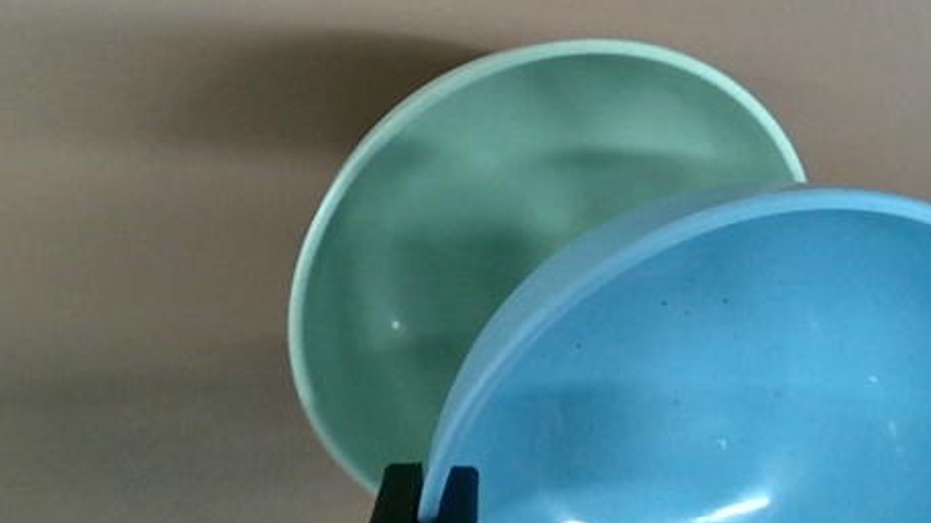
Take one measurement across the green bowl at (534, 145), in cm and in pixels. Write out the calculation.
Actual size: about 12.1 cm
Edges: (293, 371), (703, 65)
Size in pixels = sqrt((703 - 293)^2 + (371 - 65)^2) = 512 px
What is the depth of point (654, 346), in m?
0.172
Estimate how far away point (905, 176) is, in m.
0.268
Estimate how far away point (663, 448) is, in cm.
17.9
